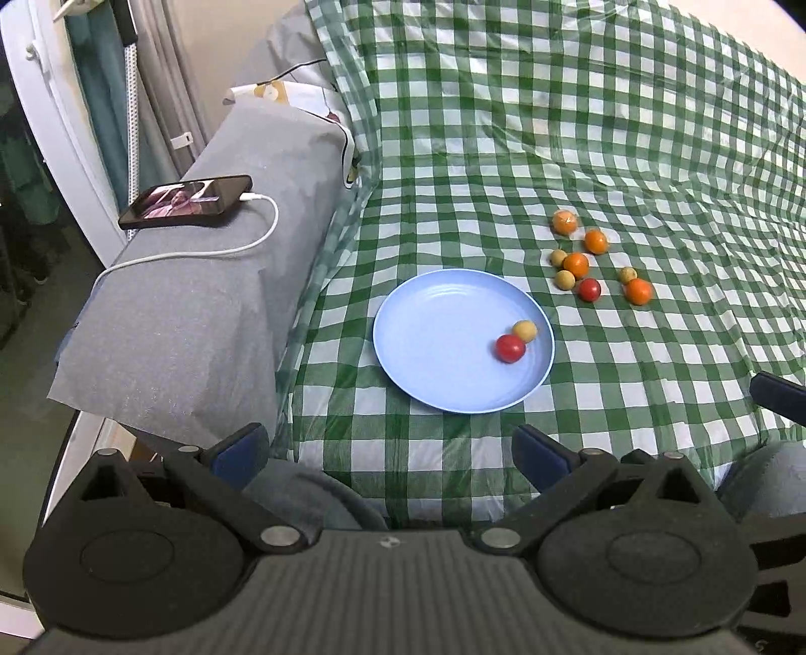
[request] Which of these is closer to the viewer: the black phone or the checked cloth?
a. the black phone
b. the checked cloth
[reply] a.
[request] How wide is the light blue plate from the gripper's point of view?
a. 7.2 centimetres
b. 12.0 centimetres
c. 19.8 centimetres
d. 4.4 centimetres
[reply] c.
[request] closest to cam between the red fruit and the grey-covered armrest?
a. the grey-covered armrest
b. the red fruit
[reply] a.
